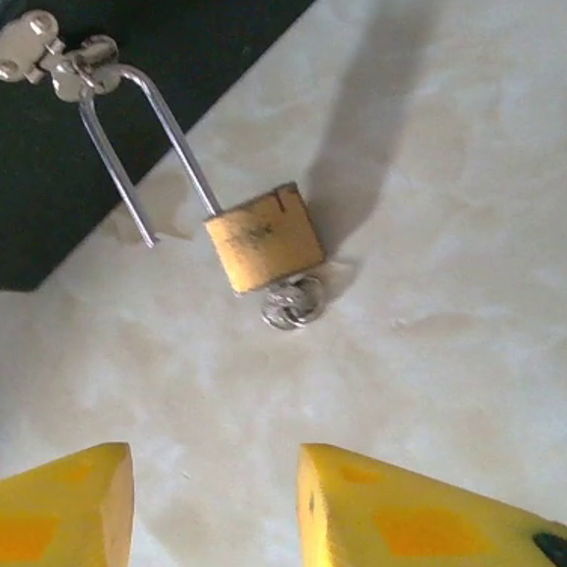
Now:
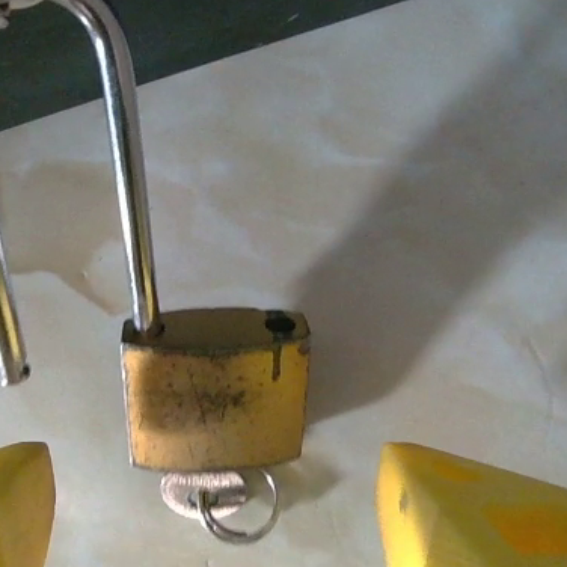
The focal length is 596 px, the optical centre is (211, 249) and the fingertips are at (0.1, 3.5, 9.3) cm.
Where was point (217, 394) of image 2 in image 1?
[256, 229]
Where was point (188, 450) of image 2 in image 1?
[257, 270]
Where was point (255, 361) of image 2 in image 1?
[267, 203]
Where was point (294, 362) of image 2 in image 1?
[290, 199]
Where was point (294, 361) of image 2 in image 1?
[289, 198]
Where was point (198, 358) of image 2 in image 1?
[238, 211]
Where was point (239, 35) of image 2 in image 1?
[222, 75]
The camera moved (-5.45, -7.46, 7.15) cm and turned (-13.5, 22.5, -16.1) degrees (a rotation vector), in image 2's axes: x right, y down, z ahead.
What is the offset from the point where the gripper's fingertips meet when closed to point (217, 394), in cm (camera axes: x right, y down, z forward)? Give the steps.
In image 1: (256, 229)
Lens distortion: small
Without the rotation = (256, 229) rotated by (13.5, -22.5, 16.1) degrees = (40, 60)
Shift in y = 60 − 394 = -334 px
Pixels from centre = 60 − 249 = -189 px
Depth = (focal length × move down − pixels from centre × move ahead) / shift = (596 × (-7.46) − (-189) × 7.15) / (-334) = (-4446.16 − (-1351.35)) / (-334) = -3094.81 / (-334) = 9.3 cm
Right of the camera = (x − centre x) × depth / focal length = (217 − 211) × 9.3 / 596 = 0.1 cm
Down from the camera = (y − centre y) × depth / focal length = (394 − 249) × 9.3 / 596 = 2.3 cm
From the fingertips = (right, down, depth) − fingertips = (0.1, 2.3, 9.3) − (0.1, 3.5, 9.3) = (0.0, -1.2, 0.0) cm
Is that point where the fingertips would close? maybe
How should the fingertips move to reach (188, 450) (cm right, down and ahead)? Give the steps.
In image 1: (257, 270)
Lens distortion: small
Without the rotation = (257, 270) rotated by (13.5, -22.5, 16.1) degrees = (30, 104)
Shift in y = 104 − 450 = -346 px
Pixels from centre = 104 − 249 = -145 px
Depth = (focal length × move down − pixels from centre × move ahead) / shift = (596 × (-7.46) − (-145) × 7.15) / (-346) = (-4446.16 − (-1036.75)) / (-346) = -3409.41 / (-346) = 9.9 cm
Right of the camera = (x − centre x) × depth / focal length = (188 − 211) × 9.9 / 596 = -0.4 cm
Down from the camera = (y − centre y) × depth / focal length = (450 − 249) × 9.9 / 596 = 3.3 cm
From the fingertips = (right, down, depth) − fingertips = (-0.4, 3.3, 9.9) − (0.1, 3.5, 9.3) = (-0.5, -0.2, 0.6) cm
Is that point where the fingertips would close? maybe
